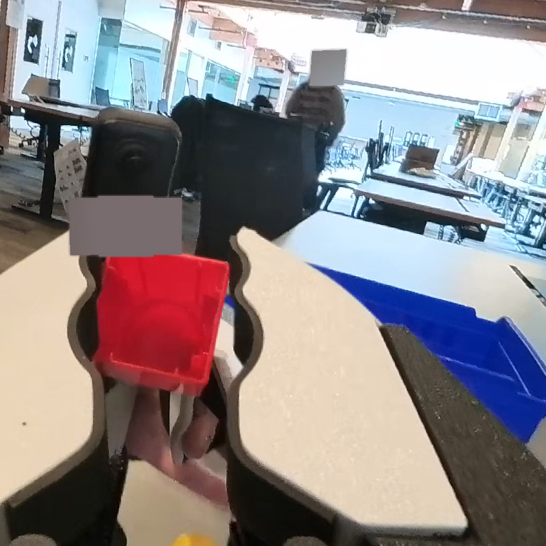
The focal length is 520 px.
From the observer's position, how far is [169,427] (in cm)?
21.2

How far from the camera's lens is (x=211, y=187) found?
1.479 meters

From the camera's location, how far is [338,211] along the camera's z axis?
4.182 meters

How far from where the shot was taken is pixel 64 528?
2.64 inches

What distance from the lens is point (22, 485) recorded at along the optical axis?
0.060 meters

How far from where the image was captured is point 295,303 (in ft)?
0.328

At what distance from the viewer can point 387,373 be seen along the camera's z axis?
8.7cm

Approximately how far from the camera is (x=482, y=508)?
0.069 meters

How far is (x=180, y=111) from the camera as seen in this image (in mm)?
1564
